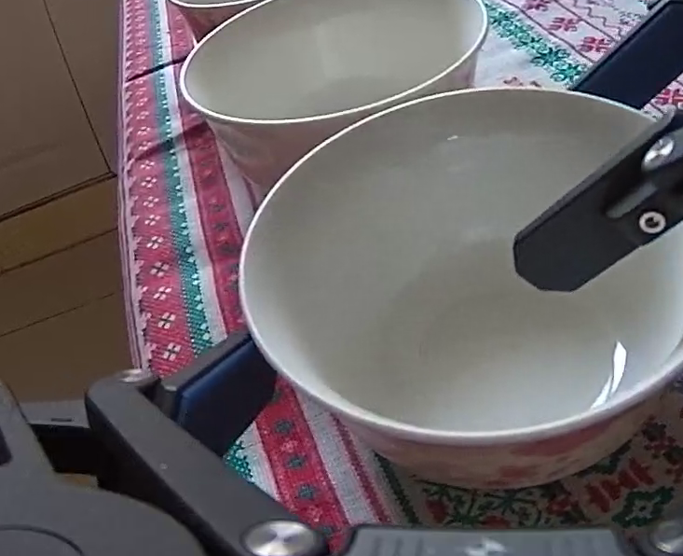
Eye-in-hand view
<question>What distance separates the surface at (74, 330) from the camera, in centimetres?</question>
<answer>about 106.5 cm</answer>
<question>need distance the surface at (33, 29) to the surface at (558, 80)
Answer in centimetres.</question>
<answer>about 93.6 cm</answer>
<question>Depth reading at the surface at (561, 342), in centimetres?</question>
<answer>about 16.6 cm</answer>
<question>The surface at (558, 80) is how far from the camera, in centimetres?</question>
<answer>about 27.9 cm</answer>
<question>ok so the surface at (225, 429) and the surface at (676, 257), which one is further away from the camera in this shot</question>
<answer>the surface at (676, 257)</answer>
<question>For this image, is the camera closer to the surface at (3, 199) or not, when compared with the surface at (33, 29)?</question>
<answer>nope</answer>
